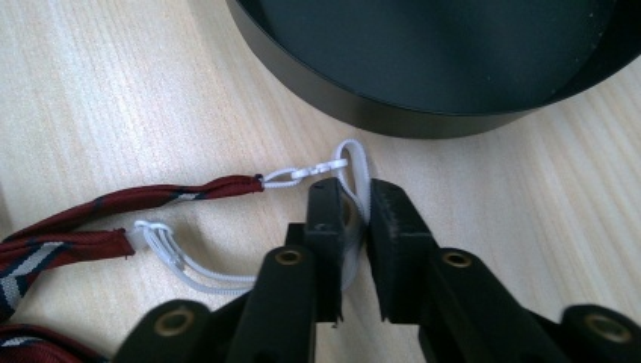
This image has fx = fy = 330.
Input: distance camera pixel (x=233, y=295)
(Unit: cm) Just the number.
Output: 9.7
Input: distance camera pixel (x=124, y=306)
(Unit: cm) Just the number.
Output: 10.7
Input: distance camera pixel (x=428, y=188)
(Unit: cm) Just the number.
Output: 11.6
